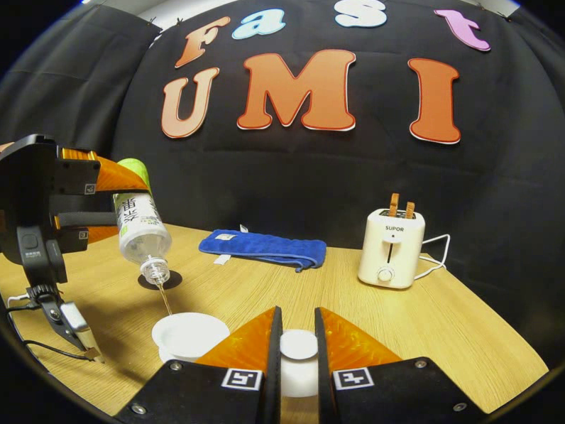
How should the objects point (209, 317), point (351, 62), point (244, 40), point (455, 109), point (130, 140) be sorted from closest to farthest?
point (209, 317) < point (455, 109) < point (351, 62) < point (244, 40) < point (130, 140)

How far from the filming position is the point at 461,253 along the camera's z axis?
1.517 ft

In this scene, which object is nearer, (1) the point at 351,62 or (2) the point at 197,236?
(1) the point at 351,62

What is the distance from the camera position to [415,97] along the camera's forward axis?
43.1 centimetres

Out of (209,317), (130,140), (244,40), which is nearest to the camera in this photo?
(209,317)

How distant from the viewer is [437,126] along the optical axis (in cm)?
42.4

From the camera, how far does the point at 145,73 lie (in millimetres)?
755

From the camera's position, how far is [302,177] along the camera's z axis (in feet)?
2.00

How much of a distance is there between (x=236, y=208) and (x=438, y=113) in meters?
0.67

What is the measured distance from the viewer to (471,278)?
1.473 feet

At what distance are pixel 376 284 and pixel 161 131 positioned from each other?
921mm

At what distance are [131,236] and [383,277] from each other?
397 mm

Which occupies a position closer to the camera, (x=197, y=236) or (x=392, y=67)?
(x=392, y=67)

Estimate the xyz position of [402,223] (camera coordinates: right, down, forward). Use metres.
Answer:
(0.207, 0.023, 0.353)

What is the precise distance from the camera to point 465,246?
453 millimetres

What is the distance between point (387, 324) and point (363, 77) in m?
0.64

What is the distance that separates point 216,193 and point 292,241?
1.009 feet

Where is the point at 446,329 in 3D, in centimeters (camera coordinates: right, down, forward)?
(23.8, 19.8, 22.2)

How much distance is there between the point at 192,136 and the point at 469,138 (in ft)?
2.80

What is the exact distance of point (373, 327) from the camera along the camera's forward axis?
0.27m

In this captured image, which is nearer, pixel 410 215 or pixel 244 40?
pixel 410 215

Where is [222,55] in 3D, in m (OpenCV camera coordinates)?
(-0.232, -0.646, 0.617)

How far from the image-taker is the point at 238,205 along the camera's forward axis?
2.304 ft
